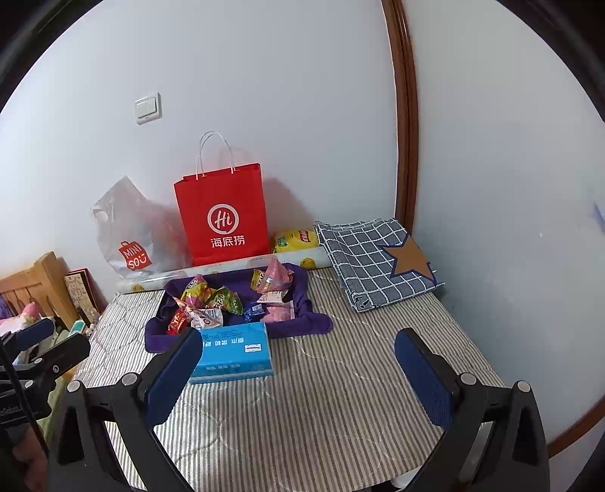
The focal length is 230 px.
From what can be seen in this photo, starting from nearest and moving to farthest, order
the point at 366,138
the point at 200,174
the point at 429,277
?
the point at 429,277, the point at 200,174, the point at 366,138

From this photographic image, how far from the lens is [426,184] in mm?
630

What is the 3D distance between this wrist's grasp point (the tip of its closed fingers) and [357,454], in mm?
265

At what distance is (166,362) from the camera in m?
0.076

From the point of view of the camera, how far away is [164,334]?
425 mm

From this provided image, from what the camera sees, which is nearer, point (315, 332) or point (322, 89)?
point (315, 332)

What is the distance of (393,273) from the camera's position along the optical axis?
549 millimetres

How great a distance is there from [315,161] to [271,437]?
694 mm

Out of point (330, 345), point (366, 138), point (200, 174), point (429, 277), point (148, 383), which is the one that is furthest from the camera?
point (366, 138)

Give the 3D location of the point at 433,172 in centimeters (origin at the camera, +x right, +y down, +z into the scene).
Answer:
(40.4, -27.3, 57.5)

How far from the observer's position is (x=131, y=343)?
1.355 ft

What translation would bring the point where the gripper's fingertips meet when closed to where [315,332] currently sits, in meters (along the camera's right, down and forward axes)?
(0.032, 0.099, 0.315)

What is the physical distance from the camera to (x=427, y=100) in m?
0.489

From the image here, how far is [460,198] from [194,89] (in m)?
0.800

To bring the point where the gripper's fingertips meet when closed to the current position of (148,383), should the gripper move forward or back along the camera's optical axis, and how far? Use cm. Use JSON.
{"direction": "back", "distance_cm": 6.7}

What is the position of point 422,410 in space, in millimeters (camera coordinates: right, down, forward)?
(197, 234, 275)

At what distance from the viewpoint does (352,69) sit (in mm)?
519

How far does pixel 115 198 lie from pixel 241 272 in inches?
15.35

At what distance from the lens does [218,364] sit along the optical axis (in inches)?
12.75

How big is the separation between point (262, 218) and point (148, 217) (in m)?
0.318

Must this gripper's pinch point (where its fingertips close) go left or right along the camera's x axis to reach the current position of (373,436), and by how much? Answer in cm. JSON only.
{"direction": "right", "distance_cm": 10.6}

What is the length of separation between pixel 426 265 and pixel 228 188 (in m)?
0.550

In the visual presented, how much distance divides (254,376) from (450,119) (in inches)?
29.52

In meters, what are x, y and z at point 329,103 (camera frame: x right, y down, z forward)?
(0.091, -0.477, 0.574)

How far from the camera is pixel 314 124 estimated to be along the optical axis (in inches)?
23.73

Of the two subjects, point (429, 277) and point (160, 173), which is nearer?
point (429, 277)

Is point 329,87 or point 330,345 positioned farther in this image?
point 329,87
